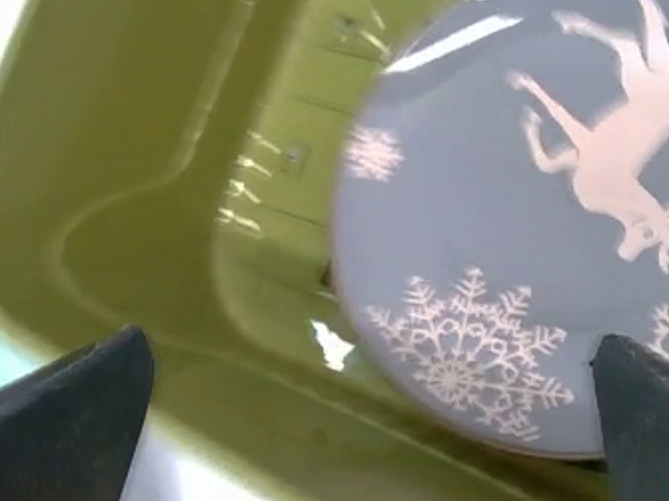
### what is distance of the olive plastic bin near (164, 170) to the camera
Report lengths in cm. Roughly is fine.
Looks like 40 cm.

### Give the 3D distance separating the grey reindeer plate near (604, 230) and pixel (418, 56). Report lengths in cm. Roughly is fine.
~11 cm

